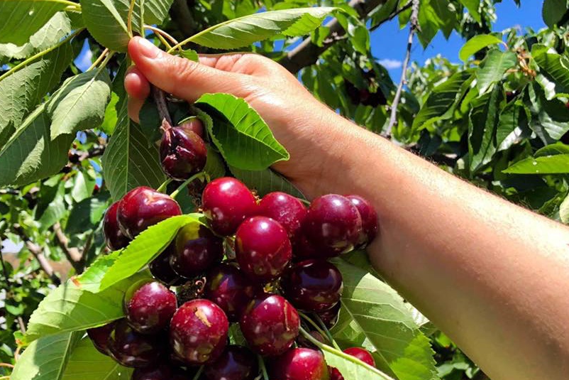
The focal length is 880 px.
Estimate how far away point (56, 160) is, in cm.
43.7
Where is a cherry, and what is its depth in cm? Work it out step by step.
Location: (262, 248)
Edge pixels: (256, 216), (268, 281)
Apparent span = sqrt((268 - 256)^2 + (281 - 216)^2) = 66 px
Physical span ≈ 2.6 cm
Distance from the camera = focal length * physical span / apparent span = 880 * 2.6 / 66 = 34.7 cm
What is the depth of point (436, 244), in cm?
41.8
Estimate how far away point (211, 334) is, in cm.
32.8
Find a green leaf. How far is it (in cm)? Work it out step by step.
Location: (262, 27)
Edge pixels: (188, 41), (335, 8)
Apparent span = sqrt((335 - 188)^2 + (41 - 8)^2) = 151 px
Physical span ≈ 7.8 cm
Distance from the camera = focal length * physical span / apparent span = 880 * 7.8 / 151 = 45.5 cm
